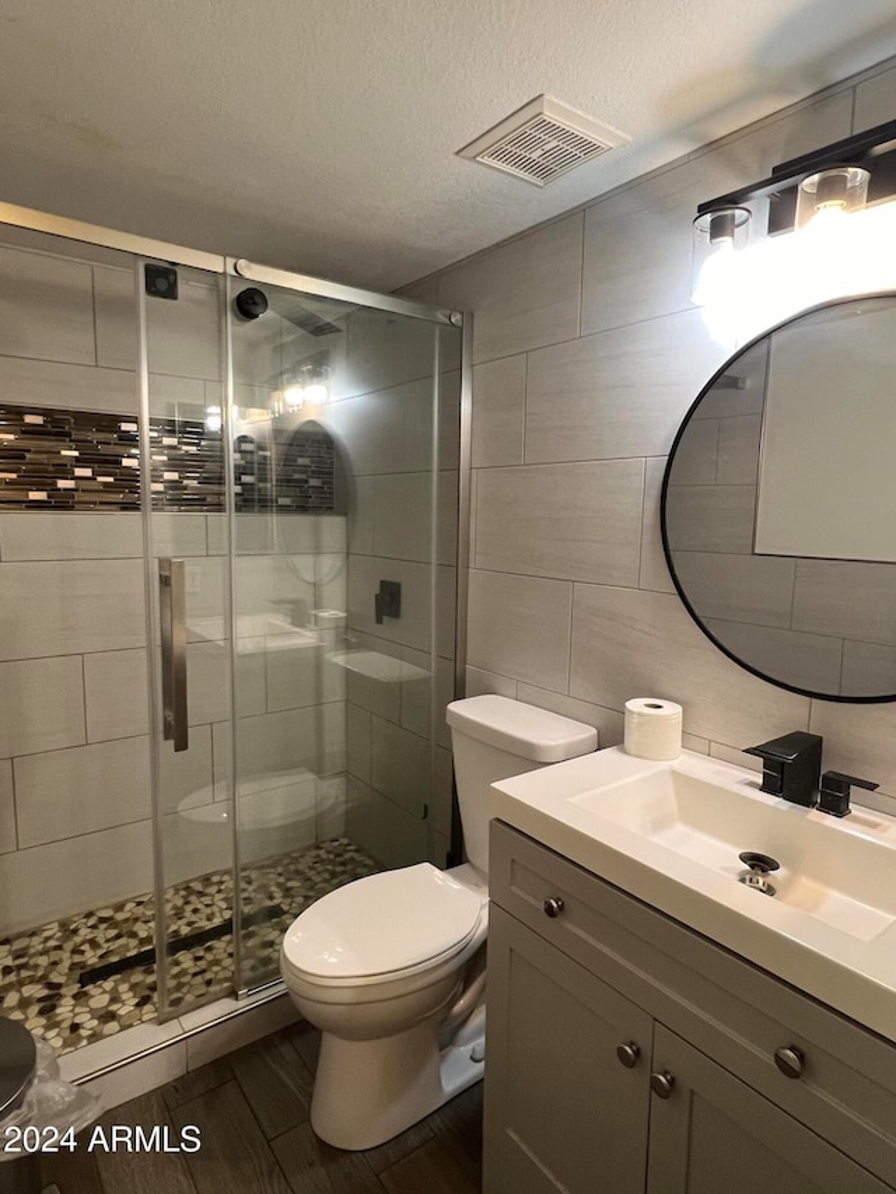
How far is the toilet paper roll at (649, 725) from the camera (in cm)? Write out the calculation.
Endpoints: (652, 698), (652, 761)
True span ≈ 14.2 cm
Apparent span = 761 − 698 = 63 px
Focal length ≈ 690 px
Distance = focal length × true span ÷ apparent span = 690 × 14.2 ÷ 63 = 155.5 cm
